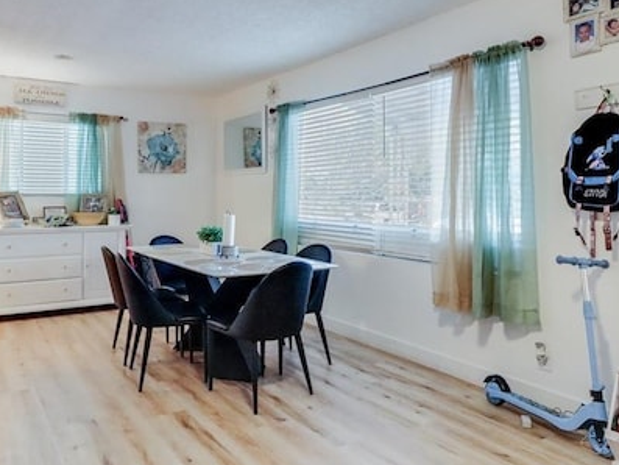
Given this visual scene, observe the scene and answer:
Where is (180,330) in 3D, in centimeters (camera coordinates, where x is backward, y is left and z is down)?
(-407, 104, 78)

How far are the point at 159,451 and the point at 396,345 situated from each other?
210 centimetres

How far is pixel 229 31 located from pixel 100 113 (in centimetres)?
234

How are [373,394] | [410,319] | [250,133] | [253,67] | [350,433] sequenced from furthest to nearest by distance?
[250,133], [253,67], [410,319], [373,394], [350,433]

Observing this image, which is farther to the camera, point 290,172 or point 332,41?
point 290,172

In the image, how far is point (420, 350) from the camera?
3802mm

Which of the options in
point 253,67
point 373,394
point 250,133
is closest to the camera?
point 373,394

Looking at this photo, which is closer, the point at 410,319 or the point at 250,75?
the point at 410,319

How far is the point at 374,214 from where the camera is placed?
163 inches

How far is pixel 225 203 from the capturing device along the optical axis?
608 centimetres

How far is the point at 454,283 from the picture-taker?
339 centimetres

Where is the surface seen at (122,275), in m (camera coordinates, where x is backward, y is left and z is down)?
(-3.04, 1.13, 0.26)

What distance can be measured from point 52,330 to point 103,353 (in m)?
0.92

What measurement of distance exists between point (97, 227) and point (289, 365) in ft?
8.27

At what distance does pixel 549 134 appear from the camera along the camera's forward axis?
9.97ft

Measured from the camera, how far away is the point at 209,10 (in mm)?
3203

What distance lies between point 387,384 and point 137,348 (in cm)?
185

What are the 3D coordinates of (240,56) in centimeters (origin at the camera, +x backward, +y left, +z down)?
(-433, 59, -148)

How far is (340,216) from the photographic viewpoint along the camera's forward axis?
4.43 meters

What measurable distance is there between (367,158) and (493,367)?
1.74 metres

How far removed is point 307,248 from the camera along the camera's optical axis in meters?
4.00

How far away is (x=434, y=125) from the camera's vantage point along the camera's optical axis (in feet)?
11.9
